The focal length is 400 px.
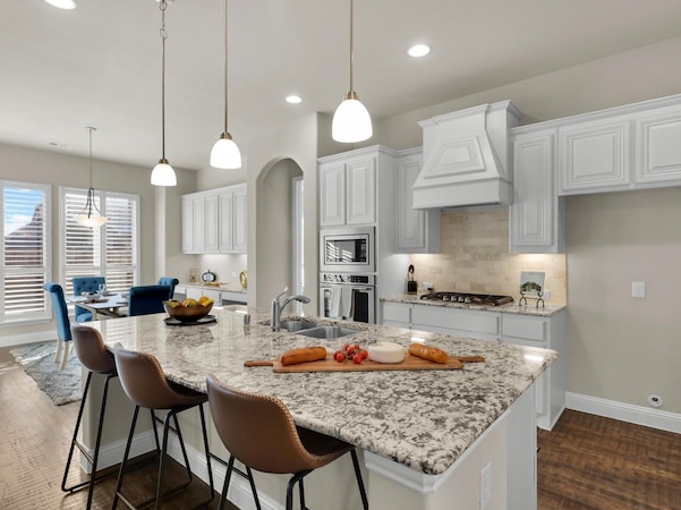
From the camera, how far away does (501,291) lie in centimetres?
388

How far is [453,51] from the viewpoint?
3.20m

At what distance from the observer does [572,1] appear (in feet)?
8.50

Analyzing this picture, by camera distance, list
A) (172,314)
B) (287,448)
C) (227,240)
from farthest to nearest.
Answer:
(227,240) > (172,314) > (287,448)

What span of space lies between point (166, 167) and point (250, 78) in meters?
1.34

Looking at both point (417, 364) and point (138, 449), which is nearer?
point (417, 364)

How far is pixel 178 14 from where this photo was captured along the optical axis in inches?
105

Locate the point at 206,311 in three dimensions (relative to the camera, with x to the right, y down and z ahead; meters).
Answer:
(-0.87, 0.36, 2.59)

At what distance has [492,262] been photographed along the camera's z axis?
394cm

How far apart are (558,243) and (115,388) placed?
3.46 meters

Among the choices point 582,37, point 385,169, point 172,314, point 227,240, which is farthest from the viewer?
point 227,240

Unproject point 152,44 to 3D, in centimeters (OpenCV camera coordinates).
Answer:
(-143, -160, 306)

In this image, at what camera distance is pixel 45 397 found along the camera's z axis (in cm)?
374

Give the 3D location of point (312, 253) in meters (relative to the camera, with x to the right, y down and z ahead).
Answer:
(-0.33, -0.02, 4.59)

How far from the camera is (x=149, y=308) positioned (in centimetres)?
425

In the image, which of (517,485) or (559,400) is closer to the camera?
(517,485)

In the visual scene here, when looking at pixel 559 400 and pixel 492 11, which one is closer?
pixel 492 11

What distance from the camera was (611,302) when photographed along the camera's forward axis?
3.37 metres

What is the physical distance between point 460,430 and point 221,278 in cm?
656

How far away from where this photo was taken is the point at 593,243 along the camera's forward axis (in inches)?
135

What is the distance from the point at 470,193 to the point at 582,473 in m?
2.16

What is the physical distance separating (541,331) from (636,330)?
33.3 inches

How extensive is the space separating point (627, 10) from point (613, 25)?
0.17 m
